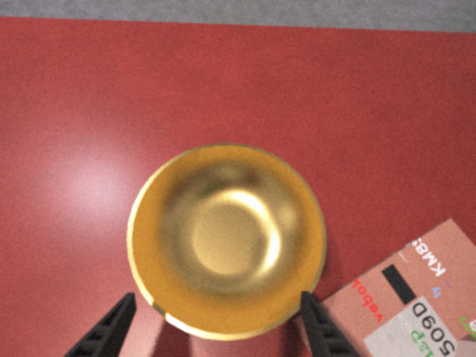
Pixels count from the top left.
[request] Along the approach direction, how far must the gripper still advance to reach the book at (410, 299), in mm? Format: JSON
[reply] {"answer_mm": 61}
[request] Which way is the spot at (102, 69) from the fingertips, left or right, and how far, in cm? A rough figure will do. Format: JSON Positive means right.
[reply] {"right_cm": -14}
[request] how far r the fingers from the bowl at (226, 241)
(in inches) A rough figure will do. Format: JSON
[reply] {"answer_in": 4}
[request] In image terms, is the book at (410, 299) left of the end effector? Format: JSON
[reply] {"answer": false}
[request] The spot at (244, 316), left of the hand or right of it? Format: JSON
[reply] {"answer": "right"}
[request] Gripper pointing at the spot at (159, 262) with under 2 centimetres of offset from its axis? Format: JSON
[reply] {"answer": false}
